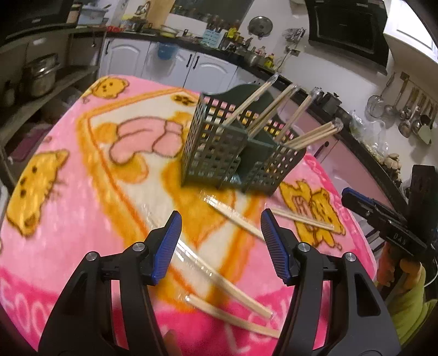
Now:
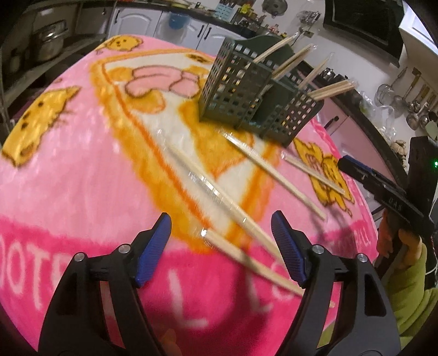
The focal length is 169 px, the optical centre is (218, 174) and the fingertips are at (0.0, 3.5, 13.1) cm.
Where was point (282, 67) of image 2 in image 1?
[262, 117]
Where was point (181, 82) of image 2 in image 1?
[164, 138]
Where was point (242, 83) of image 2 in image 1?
[223, 139]
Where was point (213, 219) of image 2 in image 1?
[195, 285]
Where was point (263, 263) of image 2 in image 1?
[241, 316]
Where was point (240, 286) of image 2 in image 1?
[220, 335]
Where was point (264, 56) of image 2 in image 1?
[241, 110]
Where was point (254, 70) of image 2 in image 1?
[229, 134]
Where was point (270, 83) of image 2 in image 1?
[246, 144]
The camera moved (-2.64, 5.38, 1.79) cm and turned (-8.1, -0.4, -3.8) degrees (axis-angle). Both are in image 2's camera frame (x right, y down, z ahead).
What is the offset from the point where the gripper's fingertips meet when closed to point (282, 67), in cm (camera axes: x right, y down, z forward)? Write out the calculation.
Match in image 1: (262, 117)
Lens distortion: too large to triangulate
Estimated depth ≈ 22.8 cm
Right of the camera ≈ 10.7 cm
Down from the camera ≈ -17.9 cm
Offset = (right, down, depth) - fingertips = (10.7, -17.9, 22.8) - (0.0, 3.5, 13.1) = (10.7, -21.4, 9.7) cm
Would closing now pinch that exact spot? no
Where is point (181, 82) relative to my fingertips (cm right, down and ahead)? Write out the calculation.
Match in image 1: (164, 138)
Lens distortion: too large to triangulate
Estimated depth ≈ 28.2 cm
Right of the camera ≈ -7.0 cm
Down from the camera ≈ -17.4 cm
Offset = (right, down, depth) - fingertips = (-7.0, -17.4, 28.2) - (0.0, 3.5, 13.1) = (-7.0, -20.9, 15.1) cm
Would closing now pinch that exact spot? no
